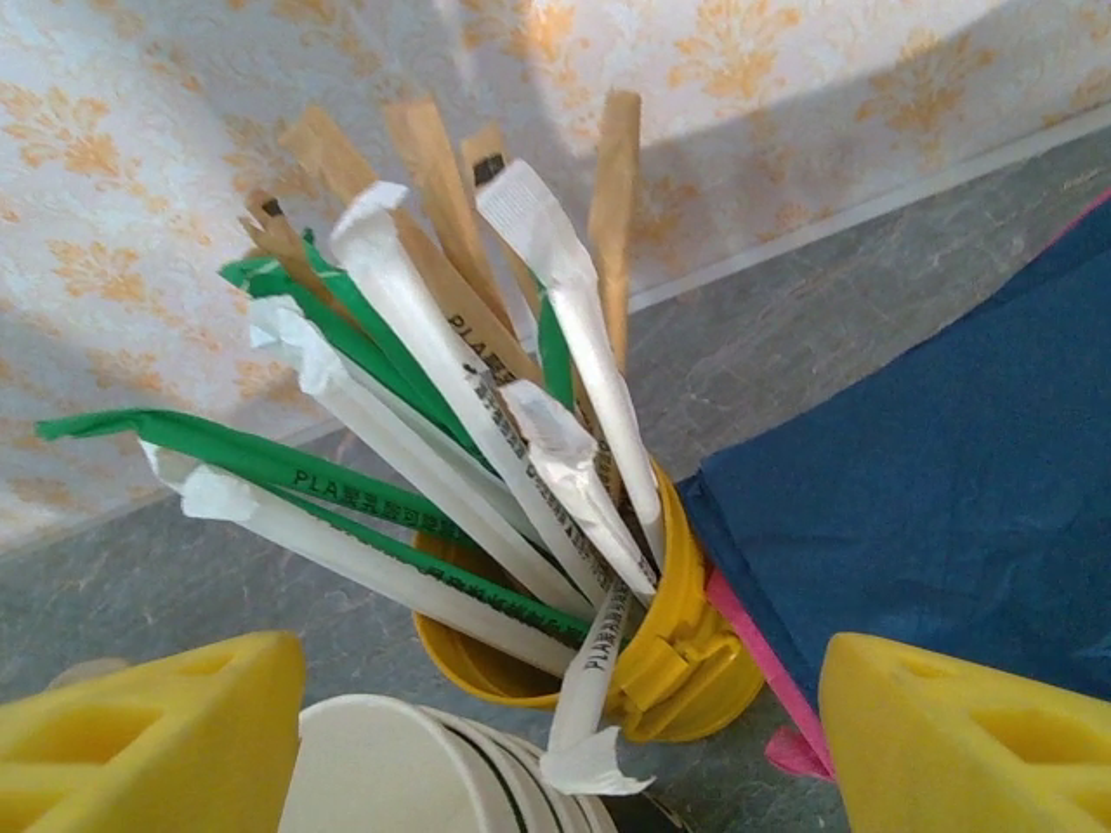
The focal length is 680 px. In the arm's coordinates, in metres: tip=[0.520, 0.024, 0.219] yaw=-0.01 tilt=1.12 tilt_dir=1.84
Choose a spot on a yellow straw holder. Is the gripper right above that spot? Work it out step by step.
Yellow straw holder: pixel (695, 641)
Spot straight below the gripper: (799, 762)
Gap right in the image ≈ -0.020 m
Gap up in the image ≈ 0.033 m
Image right, in the arm's axes = (cos(yaw), sin(yaw)) = (cos(-0.01), sin(-0.01)) = (1.000, -0.010)
Image up, in the arm's axes = (-sin(yaw), cos(yaw)) = (0.010, 1.000)
Move = gap right × image right + gap up × image up = -0.020 × (1.000, -0.010) + 0.033 × (0.010, 1.000) = (-0.020, 0.033) m
Target = tip + move = (0.520, 0.024) + (-0.020, 0.033) = (0.500, 0.057) m
Length of the move = √((-0.020)² + 0.033²) = 0.039 m
Lined up (within 0.02 m)? 0.039 ≥ 0.02, so no
